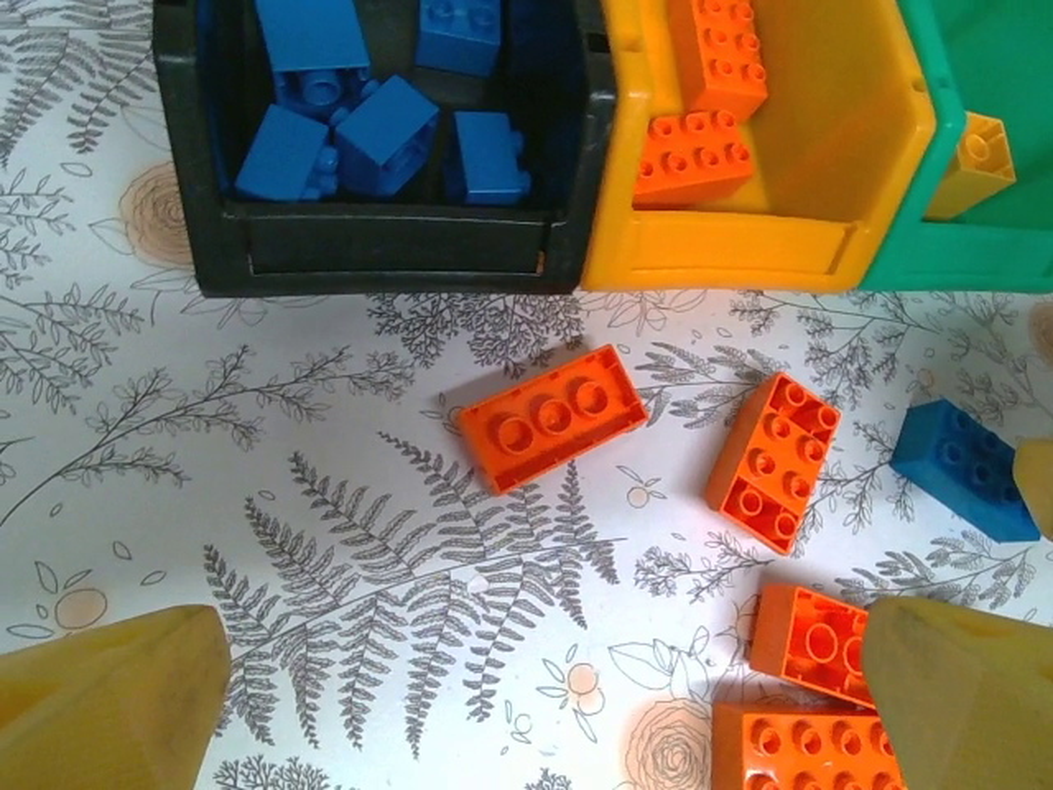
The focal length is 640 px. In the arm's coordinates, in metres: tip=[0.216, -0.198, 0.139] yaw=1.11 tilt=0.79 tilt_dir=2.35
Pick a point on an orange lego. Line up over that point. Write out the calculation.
Orange lego: at (535, 427)
Spot straight below the gripper: (421, 605)
Offset right in the image ~ 0.036 m
Offset up in the image ~ 0.060 m
Image right, in the arm's axes = (cos(yaw), sin(yaw)) = (cos(1.11), sin(1.11)) = (0.445, 0.896)
Image up, in the arm's axes = (-sin(yaw), cos(yaw)) = (-0.896, 0.445)
Move = offset right * image right + offset up * image up = 0.036 * (0.445, 0.896) + 0.060 * (-0.896, 0.445) = (-0.038, 0.059) m
New position = tip + move = (0.216, -0.198) + (-0.038, 0.059) = (0.178, -0.139) m
Length of the move = sqrt((-0.038)**2 + 0.059**2) = 0.070 m
Lined up before moving (within 0.02 m)? 0.070 >= 0.02, so no
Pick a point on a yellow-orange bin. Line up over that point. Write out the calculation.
Yellow-orange bin: at (839, 135)
Spot straight below the gripper: (421, 605)
Offset right in the image ~ 0.148 m
Offset up in the image ~ 0.173 m
Image right, in the arm's axes = (cos(yaw), sin(yaw)) = (cos(1.11), sin(1.11)) = (0.445, 0.896)
Image up, in the arm's axes = (-sin(yaw), cos(yaw)) = (-0.896, 0.445)
Move = offset right * image right + offset up * image up = 0.148 * (0.445, 0.896) + 0.173 * (-0.896, 0.445) = (-0.089, 0.210) m
New position = tip + move = (0.216, -0.198) + (-0.089, 0.210) = (0.127, 0.012) m
Length of the move = sqrt((-0.089)**2 + 0.210**2) = 0.228 m
Lined up before moving (within 0.02 m)? 0.228 >= 0.02, so no
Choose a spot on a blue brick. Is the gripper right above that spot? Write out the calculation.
Blue brick: at (945, 453)
Spot straight below the gripper: (421, 605)
Offset right in the image ~ 0.209 m
Offset up in the image ~ 0.056 m
Image right, in the arm's axes = (cos(yaw), sin(yaw)) = (cos(1.11), sin(1.11)) = (0.445, 0.896)
Image up, in the arm's axes = (-sin(yaw), cos(yaw)) = (-0.896, 0.445)
Move = offset right * image right + offset up * image up = 0.209 * (0.445, 0.896) + 0.056 * (-0.896, 0.445) = (0.043, 0.212) m
New position = tip + move = (0.216, -0.198) + (0.043, 0.212) = (0.259, 0.014) m
Length of the move = sqrt(0.043**2 + 0.212**2) = 0.216 m
Lined up (within 0.02 m)? 0.216 >= 0.02, so no
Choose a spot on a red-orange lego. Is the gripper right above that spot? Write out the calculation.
Red-orange lego: at (807, 632)
Spot straight below the gripper: (421, 605)
Offset right in the image ~ 0.131 m
Offset up in the image ~ -0.011 m
Image right, in the arm's axes = (cos(yaw), sin(yaw)) = (cos(1.11), sin(1.11)) = (0.445, 0.896)
Image up, in the arm's axes = (-sin(yaw), cos(yaw)) = (-0.896, 0.445)
Move = offset right * image right + offset up * image up = 0.131 * (0.445, 0.896) + (-0.011) * (-0.896, 0.445) = (0.068, 0.112) m
New position = tip + move = (0.216, -0.198) + (0.068, 0.112) = (0.284, -0.086) m
Length of the move = sqrt(0.068**2 + 0.112**2) = 0.131 m
Lined up (within 0.02 m)? 0.131 >= 0.02, so no
